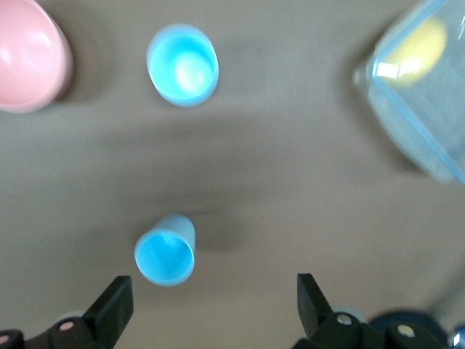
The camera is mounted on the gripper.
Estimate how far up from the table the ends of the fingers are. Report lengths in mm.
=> The drop is 260 mm.
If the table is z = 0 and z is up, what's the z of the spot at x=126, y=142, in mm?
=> Its height is 0 mm.
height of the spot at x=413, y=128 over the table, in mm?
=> It's 59 mm up.
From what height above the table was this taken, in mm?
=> The camera is at 403 mm.
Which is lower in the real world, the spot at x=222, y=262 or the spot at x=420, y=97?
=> It's the spot at x=222, y=262.
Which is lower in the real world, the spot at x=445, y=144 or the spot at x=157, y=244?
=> It's the spot at x=157, y=244.
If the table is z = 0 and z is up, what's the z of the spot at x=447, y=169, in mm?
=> Its height is 63 mm.
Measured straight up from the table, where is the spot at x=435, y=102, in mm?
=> Its height is 56 mm.
